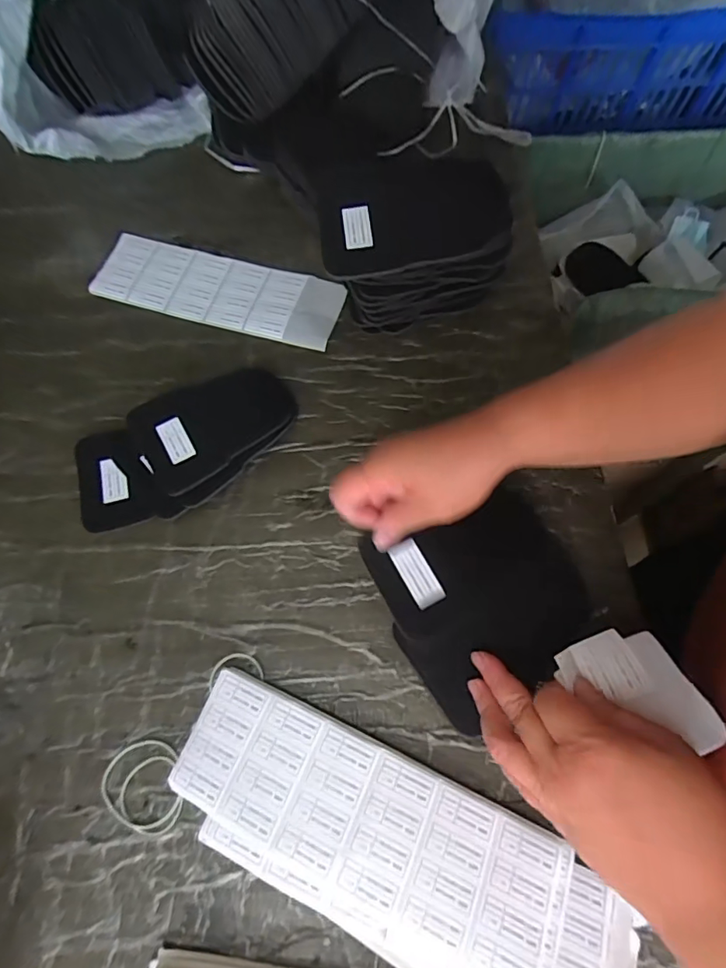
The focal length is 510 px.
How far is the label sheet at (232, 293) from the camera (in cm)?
51.2
